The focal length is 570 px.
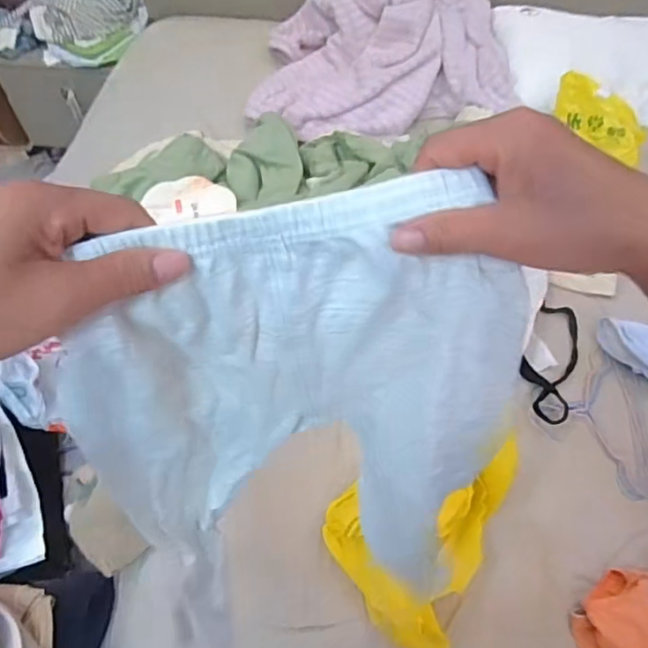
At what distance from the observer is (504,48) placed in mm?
1472

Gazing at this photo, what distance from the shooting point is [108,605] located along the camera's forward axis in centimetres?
76.2

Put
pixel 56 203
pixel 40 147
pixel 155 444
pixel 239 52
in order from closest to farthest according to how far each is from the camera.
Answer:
pixel 56 203, pixel 155 444, pixel 239 52, pixel 40 147

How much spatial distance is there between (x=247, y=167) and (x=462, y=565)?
915 mm

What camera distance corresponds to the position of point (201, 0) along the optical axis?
5.889ft

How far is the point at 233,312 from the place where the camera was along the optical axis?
315 millimetres

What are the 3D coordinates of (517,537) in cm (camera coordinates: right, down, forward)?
(27.5, 30.1, 77.5)

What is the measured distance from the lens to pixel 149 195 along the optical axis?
3.725ft

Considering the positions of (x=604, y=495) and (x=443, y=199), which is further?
(x=604, y=495)

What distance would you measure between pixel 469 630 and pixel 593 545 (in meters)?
0.225

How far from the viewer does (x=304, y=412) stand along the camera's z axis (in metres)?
0.415

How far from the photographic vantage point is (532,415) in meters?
0.901

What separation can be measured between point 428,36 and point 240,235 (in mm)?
1435

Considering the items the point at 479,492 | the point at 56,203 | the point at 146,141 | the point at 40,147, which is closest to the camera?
the point at 56,203

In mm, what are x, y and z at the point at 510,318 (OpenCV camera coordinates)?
(97, -2, 286)

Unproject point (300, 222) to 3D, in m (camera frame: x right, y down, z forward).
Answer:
(-0.011, -0.049, 0.278)

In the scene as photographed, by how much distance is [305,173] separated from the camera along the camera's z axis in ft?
4.135

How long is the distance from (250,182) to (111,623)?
86.1cm

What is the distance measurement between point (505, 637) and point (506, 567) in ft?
0.285

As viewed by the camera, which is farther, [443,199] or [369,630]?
[369,630]

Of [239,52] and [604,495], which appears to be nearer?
[604,495]

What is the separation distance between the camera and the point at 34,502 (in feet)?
2.631

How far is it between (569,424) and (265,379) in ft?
2.282
